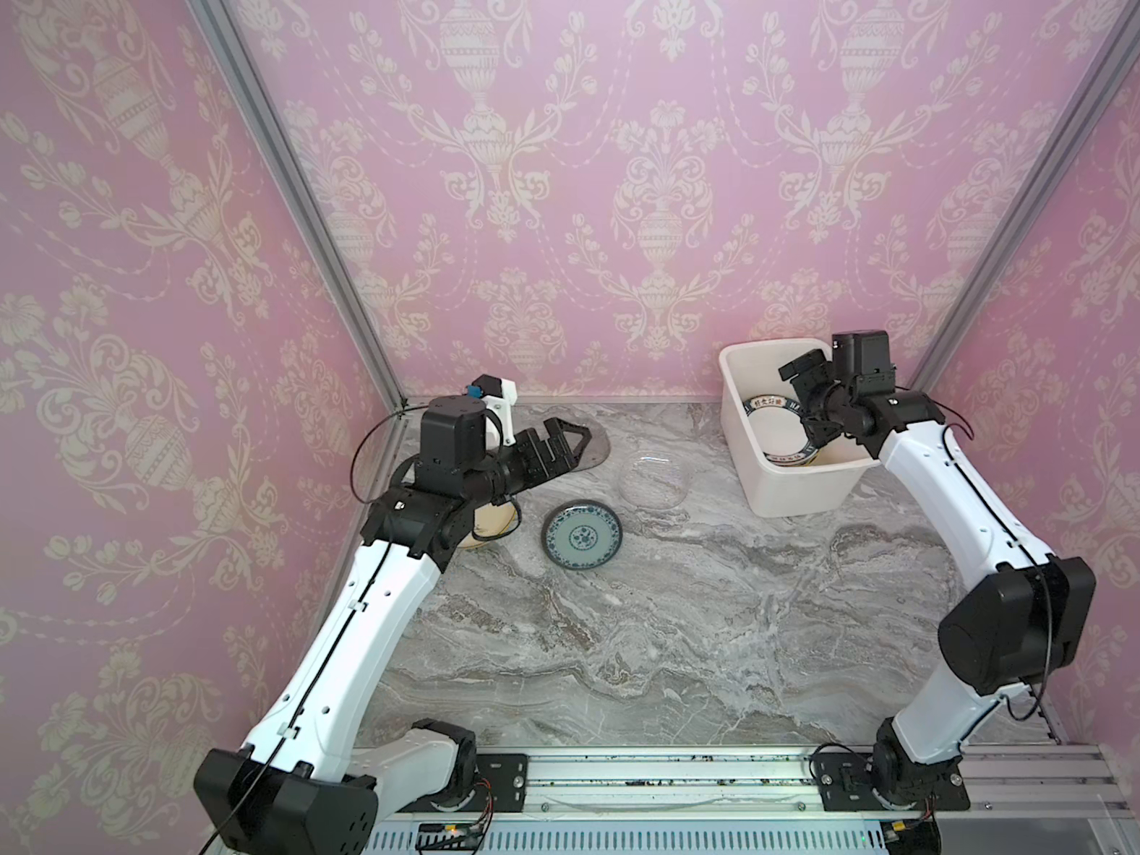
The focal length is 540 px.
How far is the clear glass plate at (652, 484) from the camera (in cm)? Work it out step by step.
Edges: (631, 462), (674, 506)
Physical span ≈ 12.9 cm
Span in pixels = sqrt((674 - 631)^2 + (506 - 462)^2) = 62 px
Depth = focal length * physical span / span in pixels = 540 * 12.9 / 62 = 112.4 cm
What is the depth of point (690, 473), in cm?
110.3
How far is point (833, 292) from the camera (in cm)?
105.6
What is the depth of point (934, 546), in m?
0.998
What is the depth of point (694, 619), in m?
0.910
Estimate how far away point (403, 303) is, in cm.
107.8
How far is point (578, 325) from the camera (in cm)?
111.6
